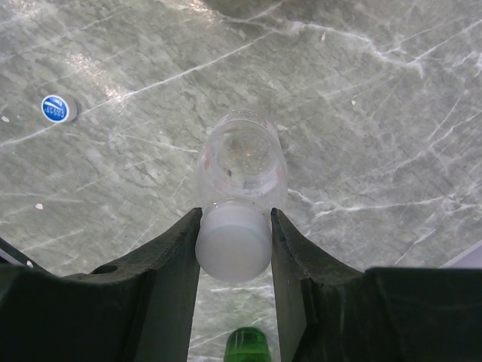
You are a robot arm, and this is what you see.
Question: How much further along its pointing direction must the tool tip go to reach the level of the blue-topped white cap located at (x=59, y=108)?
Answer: 17.1 centimeters

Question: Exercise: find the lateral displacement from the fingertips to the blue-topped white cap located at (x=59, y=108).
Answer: 19.3 centimeters left

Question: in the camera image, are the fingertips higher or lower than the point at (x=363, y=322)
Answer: higher

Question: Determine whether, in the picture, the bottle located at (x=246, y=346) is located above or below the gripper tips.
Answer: below

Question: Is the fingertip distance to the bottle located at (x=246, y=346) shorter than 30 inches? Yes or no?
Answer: yes

